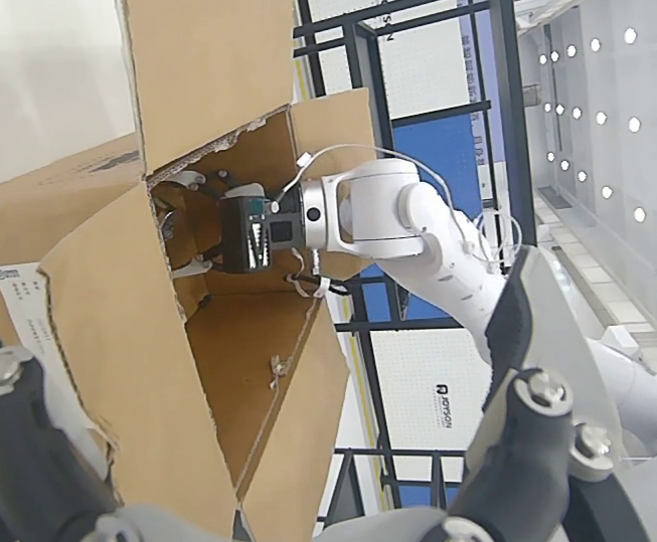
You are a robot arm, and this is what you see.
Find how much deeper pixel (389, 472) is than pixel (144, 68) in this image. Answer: approx. 3.445 m
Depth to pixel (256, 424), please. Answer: approx. 0.391 m
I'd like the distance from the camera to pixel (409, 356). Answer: approx. 3.602 m
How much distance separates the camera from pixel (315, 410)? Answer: approx. 0.486 m
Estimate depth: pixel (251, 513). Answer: approx. 0.334 m
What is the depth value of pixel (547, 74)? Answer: approx. 6.074 m
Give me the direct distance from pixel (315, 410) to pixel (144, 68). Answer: approx. 0.363 m
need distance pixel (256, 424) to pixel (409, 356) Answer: approx. 3.311 m
